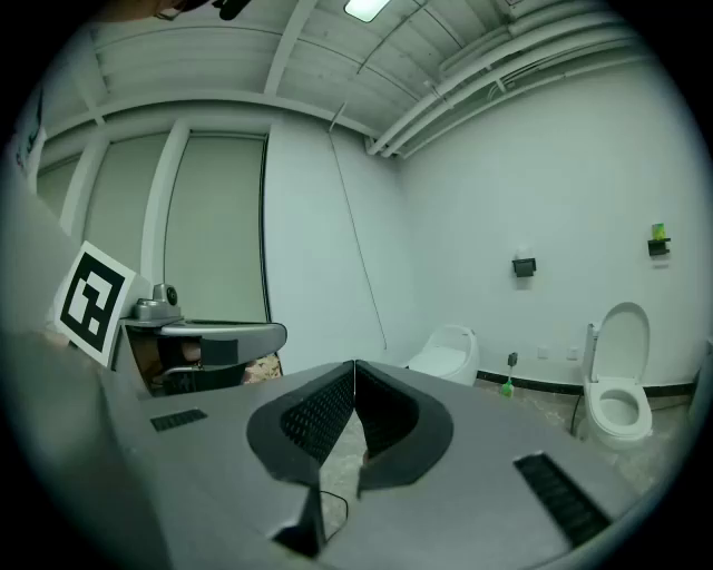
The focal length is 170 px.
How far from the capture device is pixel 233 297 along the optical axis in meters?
1.06

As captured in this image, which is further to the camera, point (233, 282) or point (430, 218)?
point (430, 218)

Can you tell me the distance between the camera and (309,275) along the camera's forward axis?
1261 millimetres

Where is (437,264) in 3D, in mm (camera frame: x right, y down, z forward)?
(872, -181, 1704)

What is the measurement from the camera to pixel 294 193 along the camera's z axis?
4.064 ft

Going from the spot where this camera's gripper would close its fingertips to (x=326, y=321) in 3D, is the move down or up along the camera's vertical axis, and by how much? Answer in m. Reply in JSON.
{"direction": "down", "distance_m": 0.266}

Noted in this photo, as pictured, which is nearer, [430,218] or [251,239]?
[251,239]

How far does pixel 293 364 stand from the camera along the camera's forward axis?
44.50 inches

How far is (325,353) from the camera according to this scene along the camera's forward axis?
127.2 cm

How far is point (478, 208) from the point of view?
1.26 metres

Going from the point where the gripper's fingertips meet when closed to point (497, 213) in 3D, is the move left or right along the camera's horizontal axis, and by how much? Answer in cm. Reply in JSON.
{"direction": "right", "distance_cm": 121.7}

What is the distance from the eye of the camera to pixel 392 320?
1.69 meters

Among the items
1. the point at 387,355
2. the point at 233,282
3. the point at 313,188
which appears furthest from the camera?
the point at 387,355

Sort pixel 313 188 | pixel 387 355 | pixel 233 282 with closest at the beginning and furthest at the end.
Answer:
pixel 233 282 → pixel 313 188 → pixel 387 355

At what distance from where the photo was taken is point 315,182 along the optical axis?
134.7 cm

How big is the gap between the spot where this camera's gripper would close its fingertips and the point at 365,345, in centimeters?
147.8

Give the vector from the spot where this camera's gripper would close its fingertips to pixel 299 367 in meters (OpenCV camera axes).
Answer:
(-0.423, 0.601, 1.040)

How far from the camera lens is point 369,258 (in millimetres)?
1587

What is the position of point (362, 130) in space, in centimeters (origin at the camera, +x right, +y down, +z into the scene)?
(6.8, -163.7, 146.5)

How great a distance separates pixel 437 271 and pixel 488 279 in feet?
1.77

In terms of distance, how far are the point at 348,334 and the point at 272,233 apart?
1010 millimetres

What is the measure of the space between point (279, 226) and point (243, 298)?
1.969ft

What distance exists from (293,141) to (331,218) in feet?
2.79

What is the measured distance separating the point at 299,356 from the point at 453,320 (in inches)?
60.08

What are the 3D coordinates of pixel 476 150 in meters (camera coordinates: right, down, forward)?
(1.122, -1.223, 1.135)

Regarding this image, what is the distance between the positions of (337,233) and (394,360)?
1402 mm

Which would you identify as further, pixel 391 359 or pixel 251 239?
pixel 391 359
